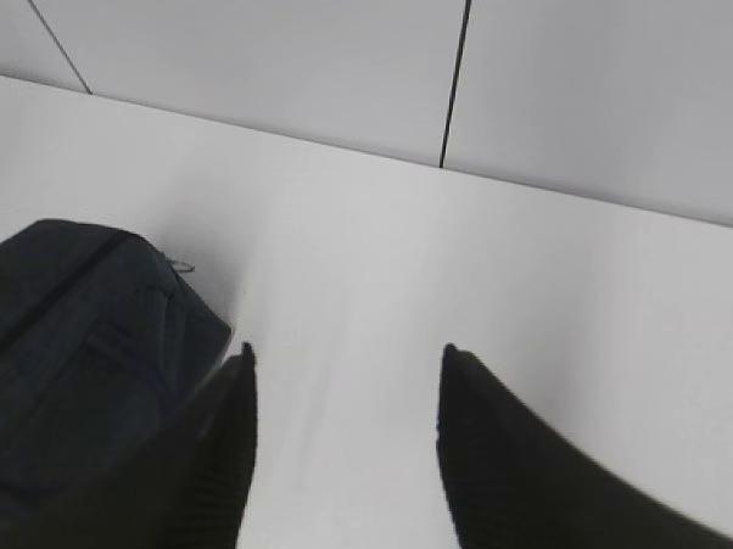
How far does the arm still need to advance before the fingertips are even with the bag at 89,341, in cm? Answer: ~23.3 cm
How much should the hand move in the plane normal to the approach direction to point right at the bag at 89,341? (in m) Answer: left 0.160 m, down 0.125 m
